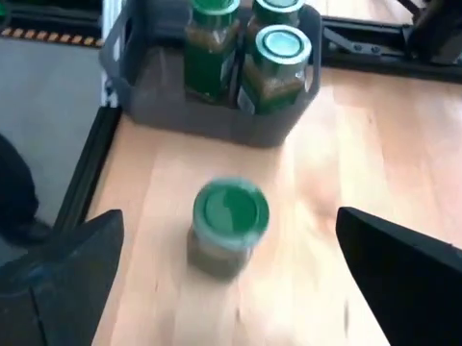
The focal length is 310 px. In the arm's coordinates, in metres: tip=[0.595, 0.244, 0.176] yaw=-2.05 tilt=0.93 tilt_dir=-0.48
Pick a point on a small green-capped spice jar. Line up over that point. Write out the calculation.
Small green-capped spice jar: at (272, 80)
Where the gripper would land: (209, 307)
Gap right in the image ≈ 0.051 m
Gap up in the image ≈ 0.154 m
Image right, in the arm's axes = (cos(yaw), sin(yaw)) = (cos(-2.05), sin(-2.05)) = (-0.461, -0.887)
Image up, in the arm's axes = (-sin(yaw), cos(yaw)) = (0.887, -0.461)
Move = gap right · image right + gap up · image up = 0.051 · (-0.461, -0.887) + 0.154 · (0.887, -0.461) = (0.113, -0.116) m
Target = tip + move = (0.595, 0.244) + (0.113, -0.116) = (0.708, 0.128) m
Distance to move = √(0.113² + (-0.116)²) = 0.162 m
Lined up before moving (within 0.02 m)? 0.162 ≥ 0.02, so no
